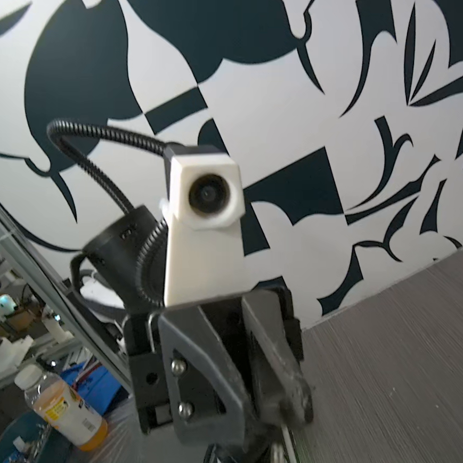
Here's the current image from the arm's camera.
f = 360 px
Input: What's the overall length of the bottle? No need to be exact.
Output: About 20cm.
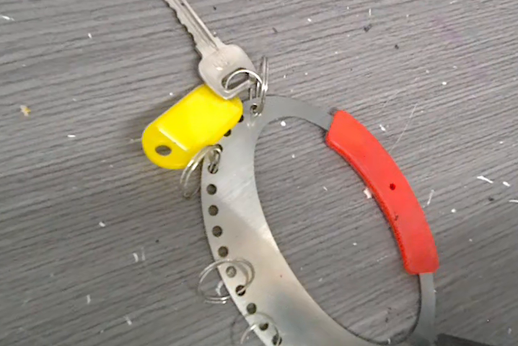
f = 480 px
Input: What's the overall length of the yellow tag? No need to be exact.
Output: About 4cm.
